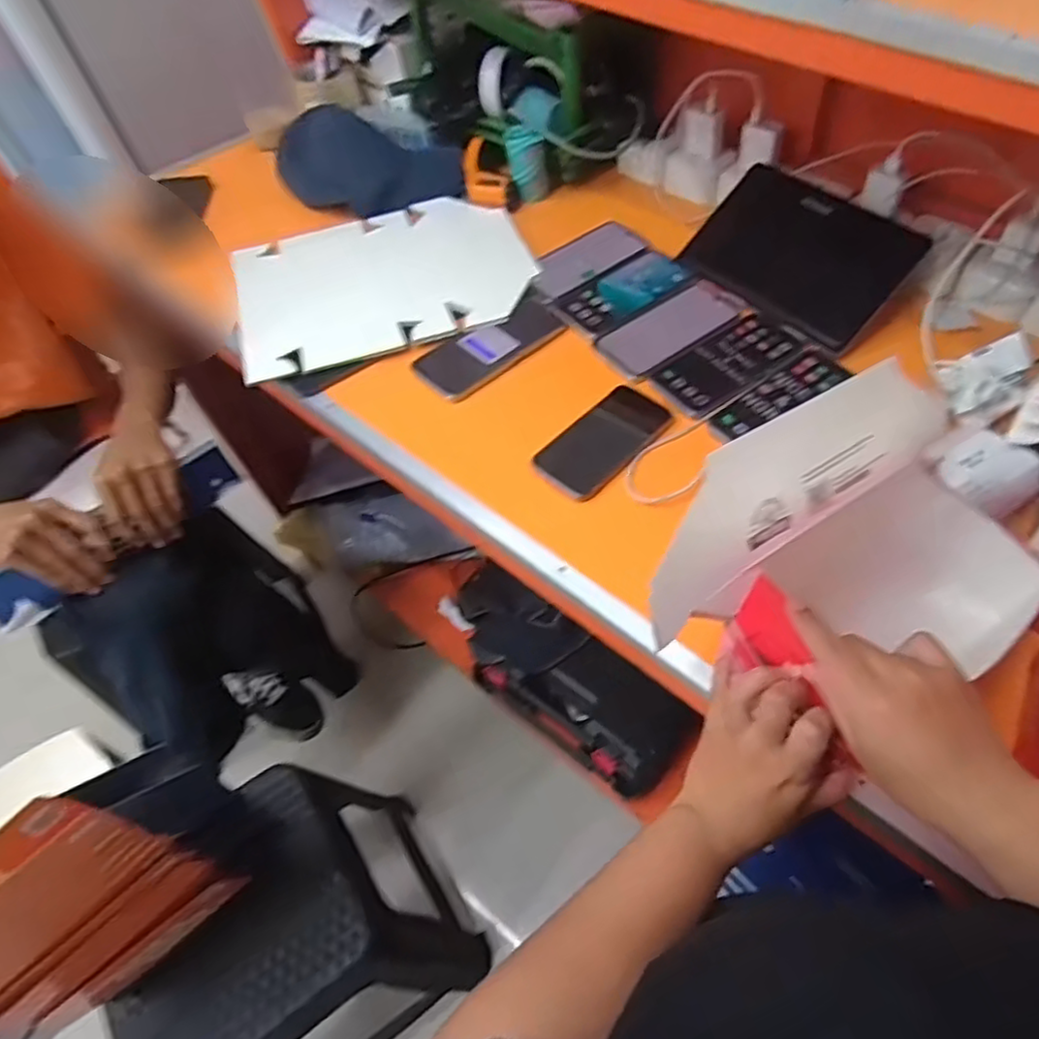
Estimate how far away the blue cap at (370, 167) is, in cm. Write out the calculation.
Opposite edges: (284, 129), (465, 194)
True span across the line of sight ≈ 25.9 cm
Apparent span = √((465 - 284)² + (194 - 129)²) = 192 px
Focal length ≈ 660 px
Distance from the camera = focal length · true span / apparent span = 660 · 25.9 / 192 = 89.0 cm
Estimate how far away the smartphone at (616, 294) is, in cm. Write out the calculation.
Opposite edges: (570, 323), (677, 262)
True span across the line of sight ≈ 15.0 cm
Apparent span = √((677 - 570)² + (323 - 262)²) = 123 px
Distance from the camera = focal length · true span / apparent span = 660 · 15.0 / 123 = 80.5 cm
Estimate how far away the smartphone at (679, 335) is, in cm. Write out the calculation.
Opposite edges: (611, 364), (731, 294)
True span across the line of sight ≈ 15.9 cm
Apparent span = √((731 - 611)² + (364 - 294)²) = 139 px
Distance from the camera = focal length · true span / apparent span = 660 · 15.9 / 139 = 75.5 cm
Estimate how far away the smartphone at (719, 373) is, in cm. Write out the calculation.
Opposite edges: (670, 400), (783, 325)
True span across the line of sight ≈ 14.8 cm
Apparent span = √((783 - 670)² + (400 - 325)²) = 136 px
Distance from the camera = focal length · true span / apparent span = 660 · 14.8 / 136 = 71.8 cm
